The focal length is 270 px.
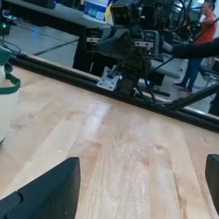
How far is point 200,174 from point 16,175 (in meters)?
0.333

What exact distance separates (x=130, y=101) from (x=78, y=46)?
0.455 m

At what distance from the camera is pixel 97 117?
0.603m

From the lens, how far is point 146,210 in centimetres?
35.8

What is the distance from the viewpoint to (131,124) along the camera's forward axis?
62.0cm

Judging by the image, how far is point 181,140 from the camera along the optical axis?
24.51 inches

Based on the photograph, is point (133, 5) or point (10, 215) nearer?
point (10, 215)

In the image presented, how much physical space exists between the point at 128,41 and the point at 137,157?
24.7cm

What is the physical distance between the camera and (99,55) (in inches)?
42.85

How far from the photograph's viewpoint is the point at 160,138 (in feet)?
1.959

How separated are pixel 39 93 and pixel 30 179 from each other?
31.7cm

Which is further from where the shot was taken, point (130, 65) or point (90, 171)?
point (130, 65)

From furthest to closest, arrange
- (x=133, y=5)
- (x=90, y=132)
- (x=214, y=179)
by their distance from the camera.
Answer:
(x=133, y=5)
(x=90, y=132)
(x=214, y=179)

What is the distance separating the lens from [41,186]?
7.7 centimetres

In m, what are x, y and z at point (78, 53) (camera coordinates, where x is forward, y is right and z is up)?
(1.100, -0.125, 0.229)

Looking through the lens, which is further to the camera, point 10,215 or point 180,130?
point 180,130

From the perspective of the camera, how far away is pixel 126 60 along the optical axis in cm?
74.5

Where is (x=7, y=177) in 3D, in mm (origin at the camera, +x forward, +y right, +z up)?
(340, -131, -88)

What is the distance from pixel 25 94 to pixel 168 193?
0.379 meters

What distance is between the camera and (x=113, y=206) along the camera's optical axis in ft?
1.136

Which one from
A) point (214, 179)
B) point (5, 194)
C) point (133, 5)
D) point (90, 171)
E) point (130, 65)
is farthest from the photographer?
point (130, 65)

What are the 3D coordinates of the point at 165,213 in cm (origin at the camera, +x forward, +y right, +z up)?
(36.2, 7.8, -14.6)

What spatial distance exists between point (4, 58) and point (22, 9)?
859 millimetres
